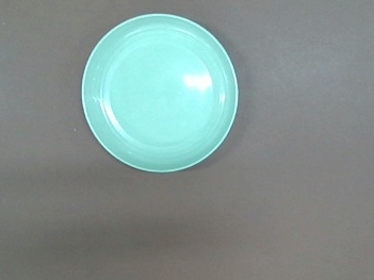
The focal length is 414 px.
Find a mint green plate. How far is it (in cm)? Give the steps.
Pixel: (160, 93)
Edges: (81, 93), (238, 93)
Apparent span = 238 - 81 = 157 px
Real span ≈ 19.9 cm
Depth = focal length · real span / apparent span = 414 · 19.9 / 157 = 52.5 cm
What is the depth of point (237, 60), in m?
0.54
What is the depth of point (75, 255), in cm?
57.9
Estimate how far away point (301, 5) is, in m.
0.53
